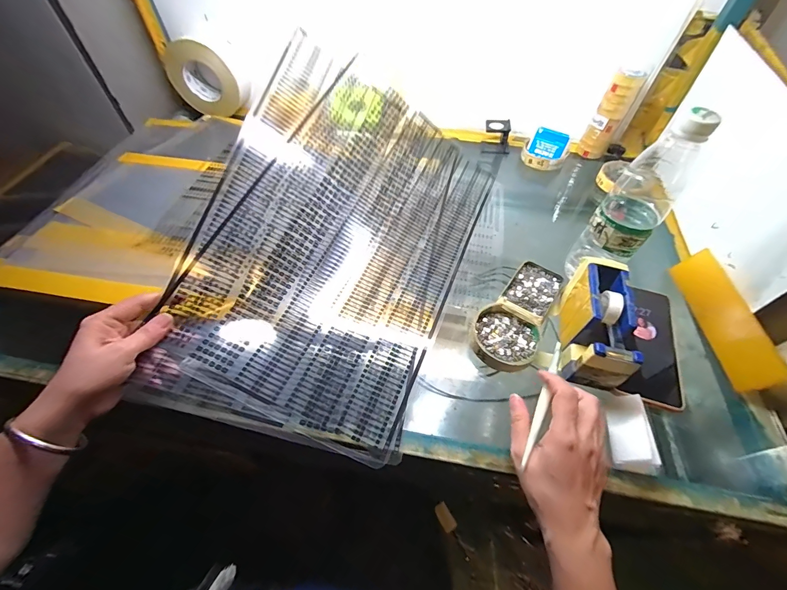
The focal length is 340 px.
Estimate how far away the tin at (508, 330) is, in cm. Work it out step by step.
Edge pixels: (505, 300), (505, 372)
Physical size ≈ 8.6 cm
Size in the image = 372 - 300 = 72 px
Distance from the camera = focal length · physical size / size in the image = 340 · 8.6 / 72 = 40.6 cm
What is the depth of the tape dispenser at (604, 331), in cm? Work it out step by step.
Edge pixels: (596, 257), (600, 388)
Physical size ≈ 14.9 cm
Size in the image = √((600 - 596)² + (388 - 257)²) = 131 px
Distance from the camera = focal length · physical size / size in the image = 340 · 14.9 / 131 = 38.7 cm
